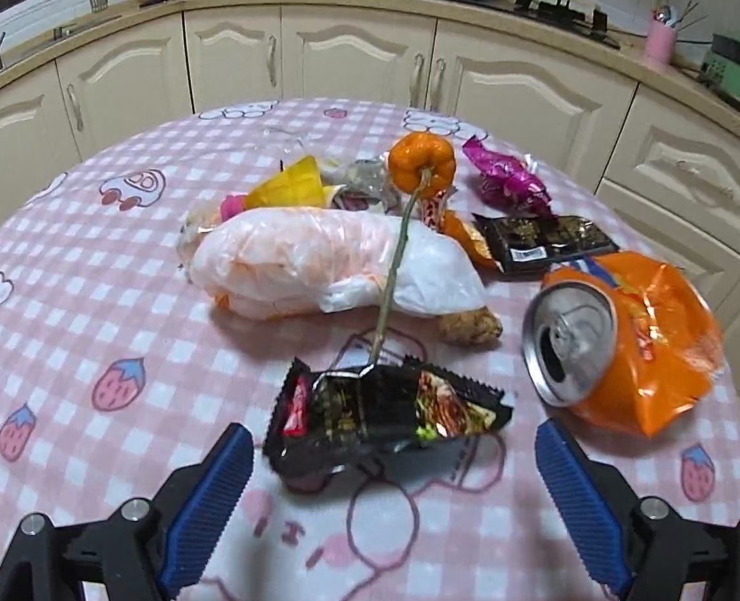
Query: Let me know the depth of the orange fruit at (422, 161). Reply in plain English.
Result: Depth: 205 millimetres.
Query: what depth is the can at (572, 341) at
Reply in plain English.
Result: Its depth is about 144 millimetres.
Query: Give me the range from the camera to the orange bag at (657, 352). Reply in plain English.
Result: Close to 156 millimetres.
Query: distance from camera to the tablecloth at (61, 338)? Reply in plain English.
Result: Maybe 170 millimetres.
Query: Can you tell if the purple wrapper at (503, 179) is closer to the camera than the white bag at (318, 267)? Reply YES or NO.
Result: NO.
Query: Which one is farther, camera-wise: the black wrapper at (382, 414) or pixel (155, 153)? Reply in plain English.
Result: The farther one is pixel (155, 153).
Query: distance the black wrapper at (382, 414) and the can at (572, 341)
Reply in plain English.
Result: The distance is about 80 millimetres.
